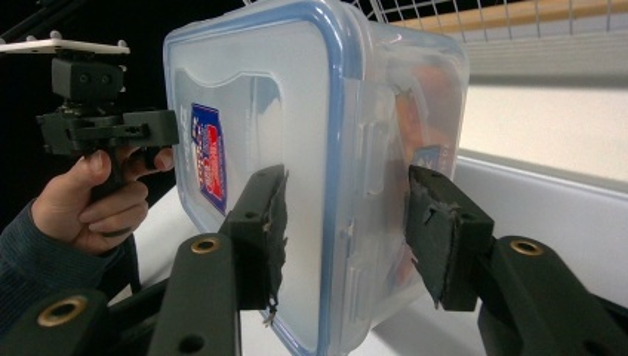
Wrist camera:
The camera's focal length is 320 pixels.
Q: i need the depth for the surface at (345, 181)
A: Maybe 8.5 cm.
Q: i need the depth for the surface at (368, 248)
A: Maybe 9.6 cm.
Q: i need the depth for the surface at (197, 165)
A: Maybe 22.1 cm.
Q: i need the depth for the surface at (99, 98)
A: Maybe 27.3 cm.
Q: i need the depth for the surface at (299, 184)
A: Maybe 9.7 cm.
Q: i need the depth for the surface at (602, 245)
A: Maybe 17.8 cm.
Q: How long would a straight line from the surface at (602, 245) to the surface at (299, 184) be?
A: approx 18.7 cm
